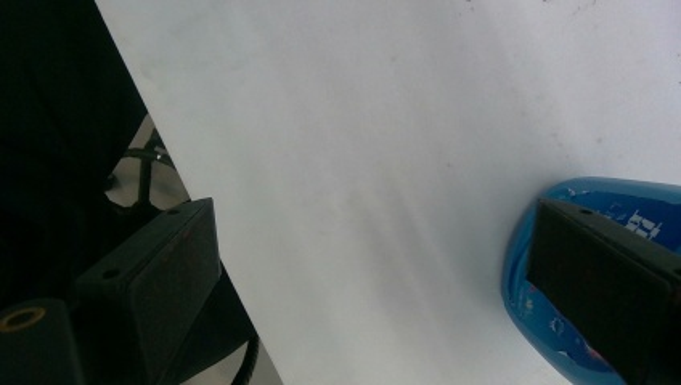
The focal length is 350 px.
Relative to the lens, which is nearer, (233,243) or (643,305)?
(643,305)

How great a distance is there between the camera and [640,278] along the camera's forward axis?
63 millimetres

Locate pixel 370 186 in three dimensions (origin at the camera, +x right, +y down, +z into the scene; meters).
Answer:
(0.017, -0.003, 0.198)

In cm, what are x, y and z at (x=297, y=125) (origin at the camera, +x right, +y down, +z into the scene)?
(-2.4, -3.7, 19.6)

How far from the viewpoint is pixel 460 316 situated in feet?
0.66

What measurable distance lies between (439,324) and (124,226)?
26.8cm

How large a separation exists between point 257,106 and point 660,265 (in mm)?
180

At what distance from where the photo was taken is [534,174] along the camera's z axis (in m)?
0.19

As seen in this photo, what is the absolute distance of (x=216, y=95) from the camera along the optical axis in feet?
0.65

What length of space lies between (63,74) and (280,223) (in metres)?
0.26

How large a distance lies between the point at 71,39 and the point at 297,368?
12.99 inches

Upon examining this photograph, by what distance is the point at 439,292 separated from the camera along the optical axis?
201 millimetres

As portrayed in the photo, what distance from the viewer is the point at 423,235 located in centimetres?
19.9

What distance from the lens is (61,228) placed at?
0.901 feet

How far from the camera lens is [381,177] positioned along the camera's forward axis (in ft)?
0.65

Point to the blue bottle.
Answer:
[517,278]

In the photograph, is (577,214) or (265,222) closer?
(577,214)
